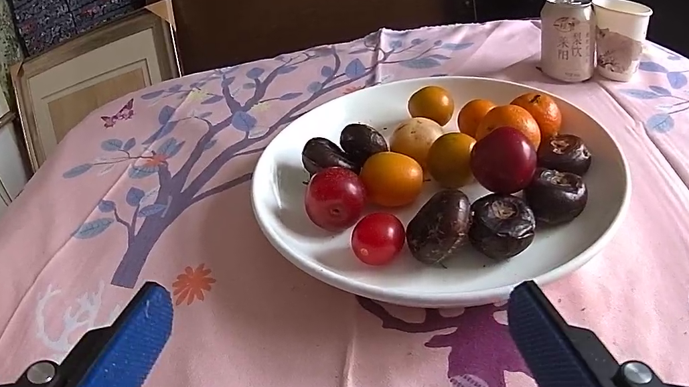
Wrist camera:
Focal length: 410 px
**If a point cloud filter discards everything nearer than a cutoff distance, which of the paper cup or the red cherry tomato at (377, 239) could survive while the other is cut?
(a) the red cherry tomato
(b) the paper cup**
b

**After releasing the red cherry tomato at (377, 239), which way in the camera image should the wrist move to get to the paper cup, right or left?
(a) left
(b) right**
b

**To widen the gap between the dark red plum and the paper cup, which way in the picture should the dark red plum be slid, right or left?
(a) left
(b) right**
a

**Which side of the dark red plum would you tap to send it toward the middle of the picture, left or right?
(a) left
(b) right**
b

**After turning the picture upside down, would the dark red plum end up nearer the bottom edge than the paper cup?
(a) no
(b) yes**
a

